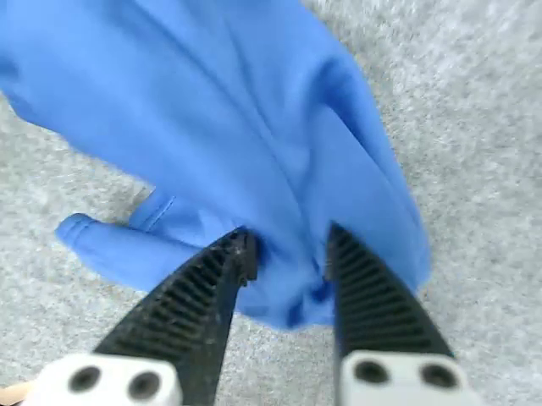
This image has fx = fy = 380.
Q: The blue shirt at (255, 111) is further than point (408, 299) by how much? No need to be exact.
A: 6cm
Q: What's the depth to point (362, 278)? No need to be exact.
A: 11cm
Q: What's the distance from my viewpoint to point (493, 85)? No need to be exact.
A: 16cm
Q: depth check: point (495, 392) beyond point (445, 123)? Reply YES or NO.
A: YES
Q: Give me the depth of point (528, 342). No need to be exact.
A: 23cm
Q: need distance the blue shirt at (255, 111) to point (528, 320)
No need to be exact.
A: 20cm
Q: I need to know: is point (528, 320) over 10cm from the camera? Reply YES or NO.
A: YES
